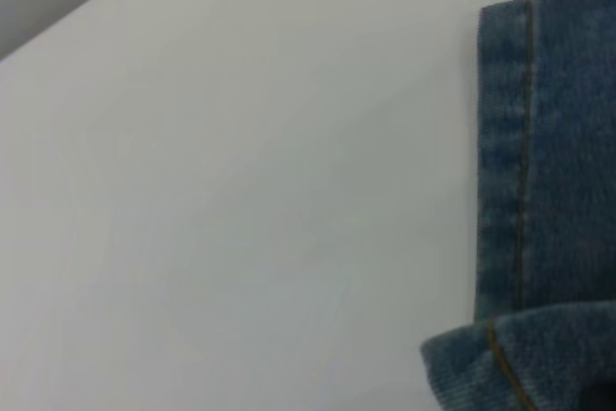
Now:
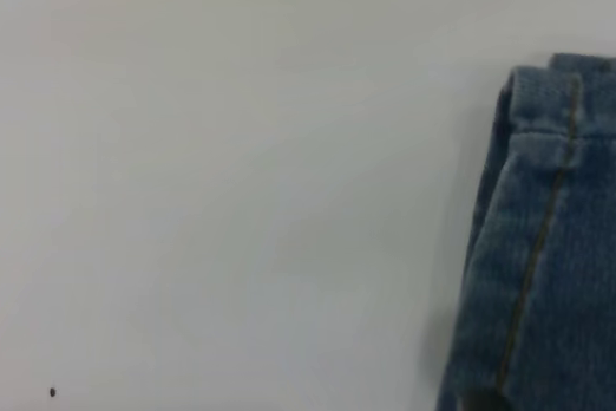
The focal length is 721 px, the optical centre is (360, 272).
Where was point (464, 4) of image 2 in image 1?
[430, 16]
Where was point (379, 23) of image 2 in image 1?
[364, 52]
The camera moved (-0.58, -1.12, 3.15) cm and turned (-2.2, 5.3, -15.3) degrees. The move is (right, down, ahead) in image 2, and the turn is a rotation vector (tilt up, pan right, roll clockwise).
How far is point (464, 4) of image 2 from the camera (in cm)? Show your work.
In image 1: (430, 16)
Lens distortion: small
Without the rotation = (430, 16) rotated by (2.2, -5.3, 15.3) degrees = (433, 6)
Parallax in x = 433 − 464 = -31 px
Pixels from centre = 433 − 360 = 73 px
Depth = (focal length × move right − pixels from centre × move ahead) / parallax = (721 × (-0.58) − 73 × 3.15) / (-31) = (-418.18 − 229.95) / (-31) = -648.13 / (-31) = 20.9 cm
